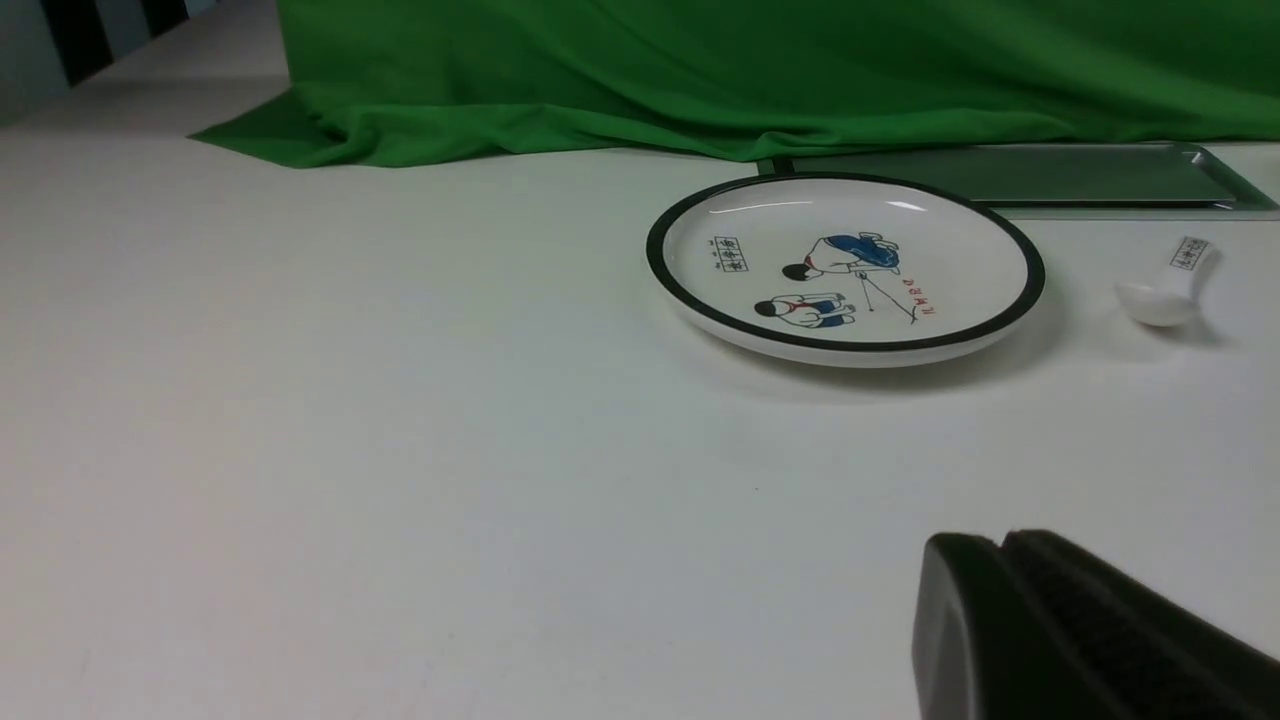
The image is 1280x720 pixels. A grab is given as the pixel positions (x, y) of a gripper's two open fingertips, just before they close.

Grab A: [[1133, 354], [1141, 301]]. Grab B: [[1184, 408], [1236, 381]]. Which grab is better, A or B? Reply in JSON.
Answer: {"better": "A", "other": "misses"}

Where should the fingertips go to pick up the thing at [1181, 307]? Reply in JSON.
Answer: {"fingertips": [[1068, 308], [1228, 352]]}

